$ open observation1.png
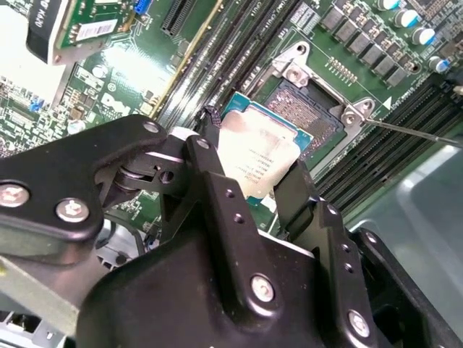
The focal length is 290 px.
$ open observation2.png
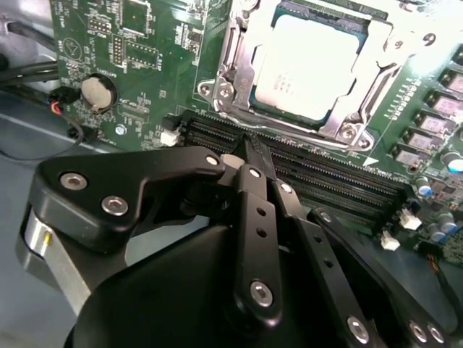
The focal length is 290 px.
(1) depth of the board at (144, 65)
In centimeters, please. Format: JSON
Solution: {"result_cm": 16.7}
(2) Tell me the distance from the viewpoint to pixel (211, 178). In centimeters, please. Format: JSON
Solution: {"result_cm": 11.1}
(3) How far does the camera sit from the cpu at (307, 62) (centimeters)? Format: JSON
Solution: {"result_cm": 13.7}
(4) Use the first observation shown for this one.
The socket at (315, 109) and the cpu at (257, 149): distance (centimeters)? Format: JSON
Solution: {"result_cm": 6.4}
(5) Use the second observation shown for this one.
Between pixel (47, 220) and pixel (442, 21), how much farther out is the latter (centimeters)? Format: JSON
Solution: {"result_cm": 5.3}
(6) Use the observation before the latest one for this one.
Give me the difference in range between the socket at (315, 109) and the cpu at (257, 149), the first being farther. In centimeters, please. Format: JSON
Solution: {"result_cm": 4.0}
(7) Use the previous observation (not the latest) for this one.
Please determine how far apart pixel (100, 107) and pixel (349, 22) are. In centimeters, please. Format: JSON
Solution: {"result_cm": 16.1}
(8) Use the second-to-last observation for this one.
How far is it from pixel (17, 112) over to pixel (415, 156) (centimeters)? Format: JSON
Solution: {"result_cm": 27.9}
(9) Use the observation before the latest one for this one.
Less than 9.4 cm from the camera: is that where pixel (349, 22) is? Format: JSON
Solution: {"result": false}
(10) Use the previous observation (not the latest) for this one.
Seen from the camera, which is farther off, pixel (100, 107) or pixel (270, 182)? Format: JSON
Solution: {"result": "pixel (100, 107)"}
